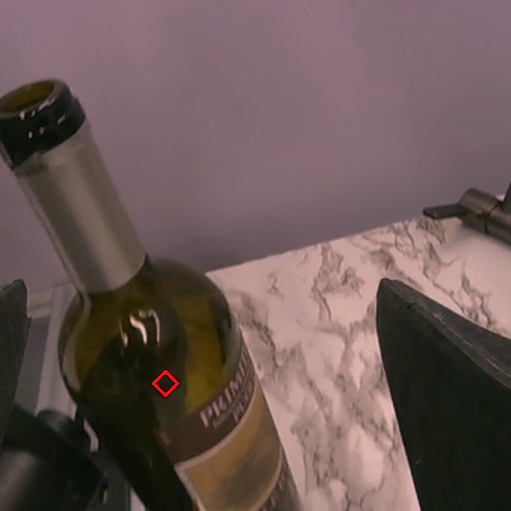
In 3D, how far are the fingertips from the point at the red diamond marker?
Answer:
roughly 3.3 inches
